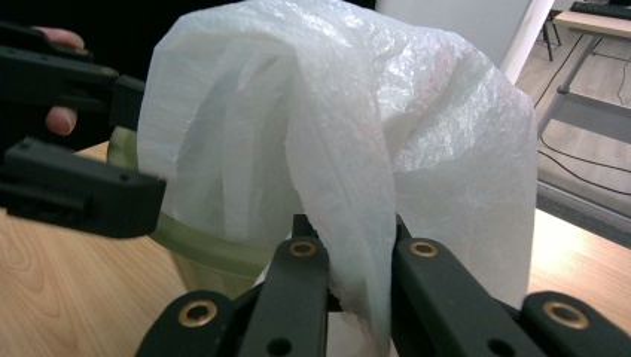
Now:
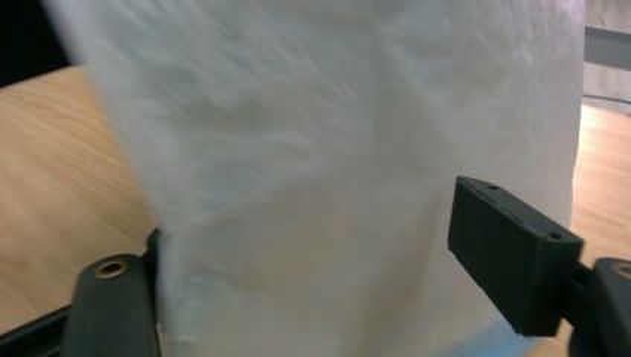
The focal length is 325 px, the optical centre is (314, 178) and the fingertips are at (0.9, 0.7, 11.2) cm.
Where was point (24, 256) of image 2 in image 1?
[76, 338]
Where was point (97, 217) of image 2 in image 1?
[135, 306]
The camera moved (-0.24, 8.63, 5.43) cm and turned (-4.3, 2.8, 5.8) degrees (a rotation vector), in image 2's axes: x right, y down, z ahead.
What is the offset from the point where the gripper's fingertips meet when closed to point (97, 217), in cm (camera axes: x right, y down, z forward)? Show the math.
Same point in image 1: (135, 306)
Lens distortion: small
Without the rotation = (135, 306) rotated by (4.3, -2.8, -5.8) degrees = (132, 300)
Parallax in y = 300 - 217 = 83 px
Pixels from centre = 300 - 178 = 122 px
Depth = (focal length * move down - pixels from centre * move ahead) / parallax = (325 * 8.63 - 122 * 5.43) / 83 = (2804.75 - 662.46) / 83 = 2142.29 / 83 = 25.8 cm
Right of the camera: about -17.4 cm
Down from the camera: about 3.2 cm
From the fingertips = (right, down, depth) - fingertips = (-17.4, 3.2, 25.8) - (0.9, 0.7, 11.2) = (-18.3, 2.5, 14.6) cm
Between the fingers? no
